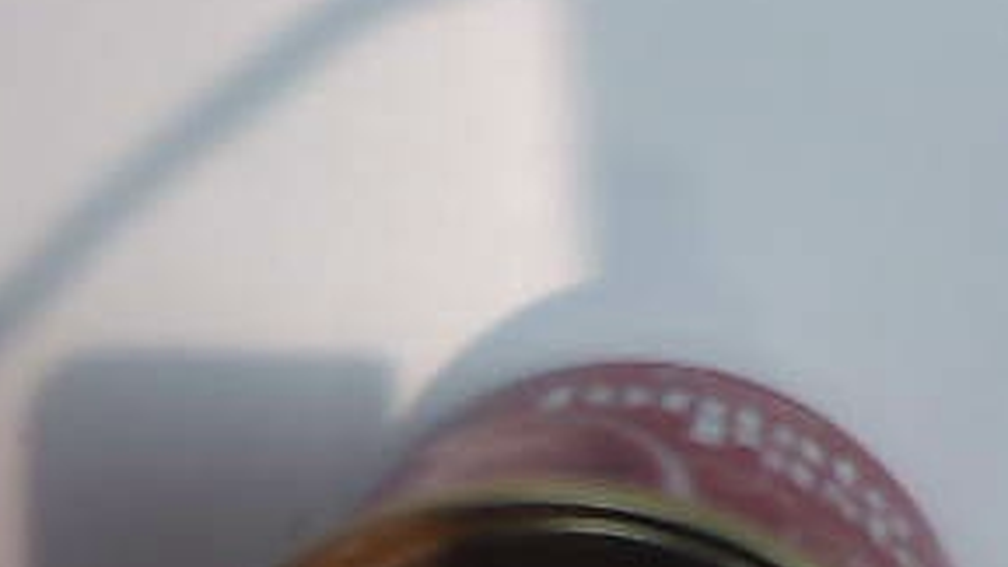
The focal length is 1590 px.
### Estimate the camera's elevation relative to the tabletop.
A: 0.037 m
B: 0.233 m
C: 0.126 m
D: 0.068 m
C

